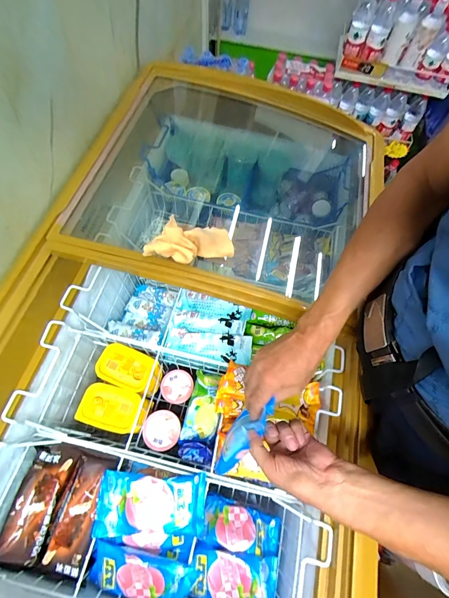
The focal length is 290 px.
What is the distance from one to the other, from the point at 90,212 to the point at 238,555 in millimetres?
740

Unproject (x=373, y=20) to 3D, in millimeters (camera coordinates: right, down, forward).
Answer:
(516, -964, 1019)

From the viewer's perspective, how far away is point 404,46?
3.401 feet

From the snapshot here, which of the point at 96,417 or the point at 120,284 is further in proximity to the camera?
the point at 120,284

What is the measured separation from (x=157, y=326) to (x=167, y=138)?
0.526m

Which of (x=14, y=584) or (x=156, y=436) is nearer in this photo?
(x=14, y=584)

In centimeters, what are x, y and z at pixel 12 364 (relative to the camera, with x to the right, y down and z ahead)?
(-42.6, 13.3, 59.3)

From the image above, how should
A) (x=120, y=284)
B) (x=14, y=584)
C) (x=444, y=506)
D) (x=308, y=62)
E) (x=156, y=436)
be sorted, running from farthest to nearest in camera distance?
(x=308, y=62)
(x=120, y=284)
(x=156, y=436)
(x=14, y=584)
(x=444, y=506)

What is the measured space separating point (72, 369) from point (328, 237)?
72.1 centimetres

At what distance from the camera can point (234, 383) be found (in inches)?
23.58

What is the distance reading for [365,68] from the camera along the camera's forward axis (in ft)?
3.601

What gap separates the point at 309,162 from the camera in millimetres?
882

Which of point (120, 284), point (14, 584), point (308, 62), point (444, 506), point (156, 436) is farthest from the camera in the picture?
point (308, 62)

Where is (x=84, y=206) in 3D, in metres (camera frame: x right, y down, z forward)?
(-0.276, -0.182, 0.580)

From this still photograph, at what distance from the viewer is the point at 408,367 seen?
0.316m

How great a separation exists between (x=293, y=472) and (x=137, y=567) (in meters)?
0.352

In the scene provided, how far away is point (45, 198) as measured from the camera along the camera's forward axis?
57.2cm

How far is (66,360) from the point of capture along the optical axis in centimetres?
62.7

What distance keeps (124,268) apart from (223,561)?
1.970ft

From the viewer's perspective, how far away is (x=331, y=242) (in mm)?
786

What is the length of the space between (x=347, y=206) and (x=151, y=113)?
1.851 ft

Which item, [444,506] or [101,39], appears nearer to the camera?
[444,506]

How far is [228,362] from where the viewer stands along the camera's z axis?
0.647 m
